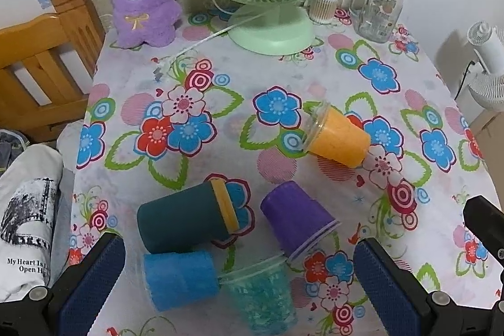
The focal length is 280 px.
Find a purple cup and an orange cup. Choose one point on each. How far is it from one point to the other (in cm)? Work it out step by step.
Purple cup: pixel (300, 220), depth ≈ 27.2 cm
Orange cup: pixel (332, 136), depth ≈ 32.3 cm
Offset in the image plane ≈ 10.5 cm
Depth offset = 32.3 − 27.2 = 5.1 cm
Straight-line distance = √(offset in the image plane² + depth offset²) = √(10.5² + 5.1²) = 11.7 cm
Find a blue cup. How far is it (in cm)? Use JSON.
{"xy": [178, 279], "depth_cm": 24.8}
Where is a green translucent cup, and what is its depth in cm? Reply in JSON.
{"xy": [260, 291], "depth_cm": 24.0}
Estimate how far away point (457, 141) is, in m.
0.384
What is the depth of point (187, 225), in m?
0.285
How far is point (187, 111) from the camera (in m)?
0.416
